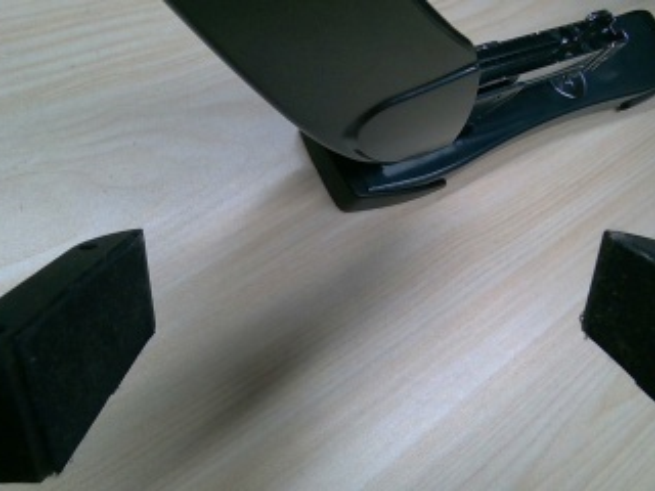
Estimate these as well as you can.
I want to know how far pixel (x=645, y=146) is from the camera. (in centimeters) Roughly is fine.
24
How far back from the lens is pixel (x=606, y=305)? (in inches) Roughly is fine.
3
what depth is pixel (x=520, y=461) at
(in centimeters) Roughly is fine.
17
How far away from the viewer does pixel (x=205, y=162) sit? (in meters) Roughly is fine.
0.17
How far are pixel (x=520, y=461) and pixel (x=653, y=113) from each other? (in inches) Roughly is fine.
8
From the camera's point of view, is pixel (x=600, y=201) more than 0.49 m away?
No.
